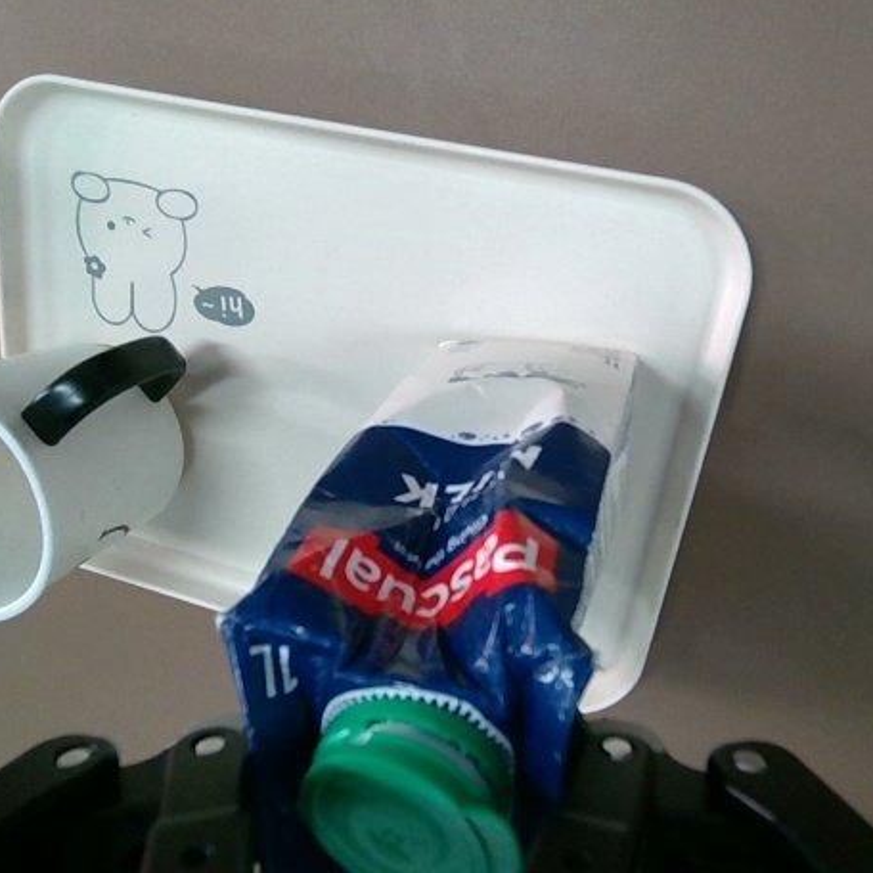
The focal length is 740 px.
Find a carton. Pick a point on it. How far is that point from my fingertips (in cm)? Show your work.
Where the fingertips would meet: pixel (436, 686), depth ≈ 16.4 cm
Carton: pixel (441, 529), depth ≈ 13.9 cm
Ahead = object depth − fingertip depth = 13.9 − 16.4 = -2.5 cm
Right of the fingertips ≈ 0.3 cm
Down from the fingertips ≈ -3.9 cm
Total distance = √(ahead² + right² + down²) = √((-2.5)² + 0.3² + (-3.9)²) = 4.6 cm
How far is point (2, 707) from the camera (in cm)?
41.7
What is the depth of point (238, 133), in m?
0.28
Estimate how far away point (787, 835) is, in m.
0.09
